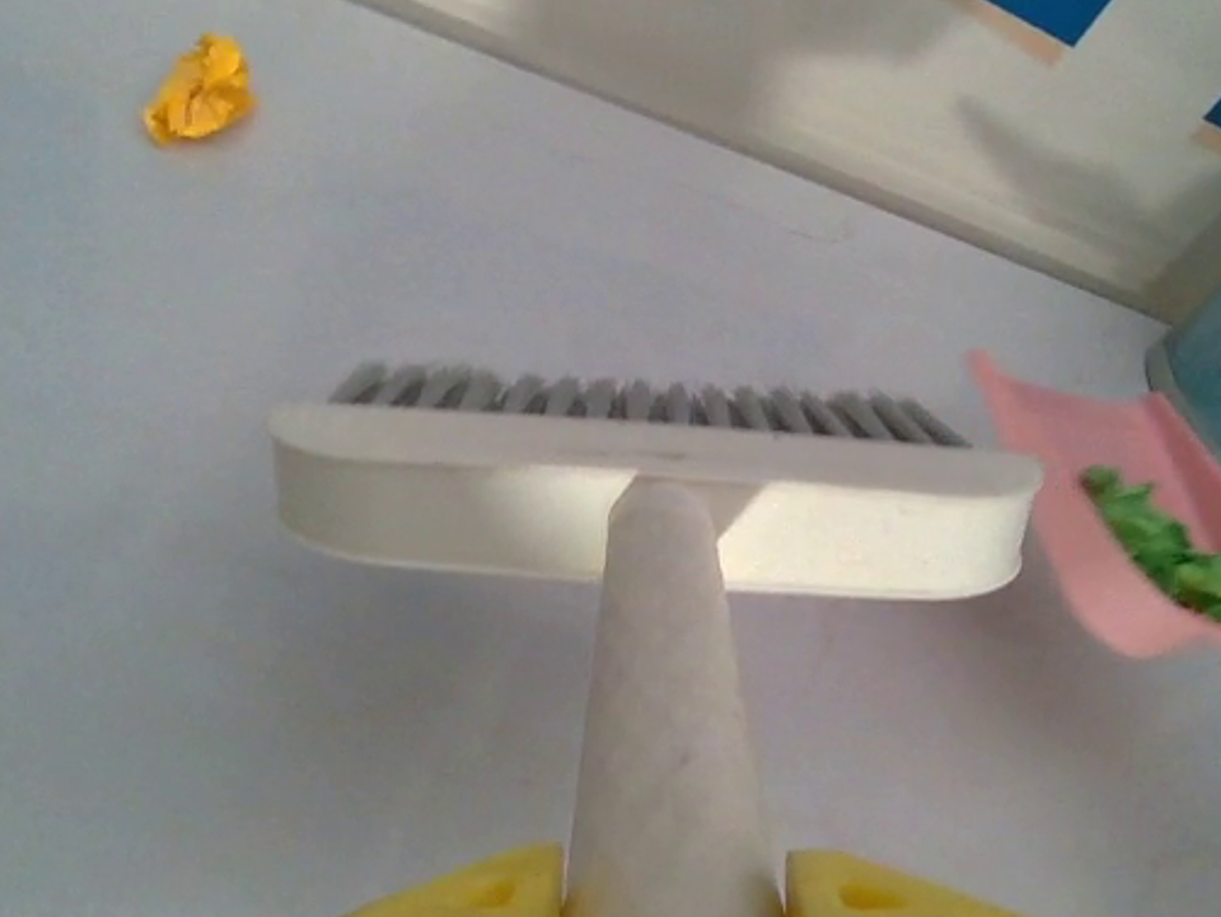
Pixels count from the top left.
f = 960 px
Query: Give me the direct distance from the clamped brush seen at (x=655, y=482) to the orange scrap seen at (x=198, y=88). Answer in a sentence.
Result: The distance of the clamped brush from the orange scrap is about 32.2 centimeters.
Query: Which one's nearer, the orange scrap or the clamped brush? Answer in a sentence.
Result: Between the orange scrap and the clamped brush, the one that comes first in depth is the clamped brush.
Query: Please, the length of the orange scrap? Answer in a sentence.
Result: Taking its longest dimension, the orange scrap measures about 5.0 centimeters.
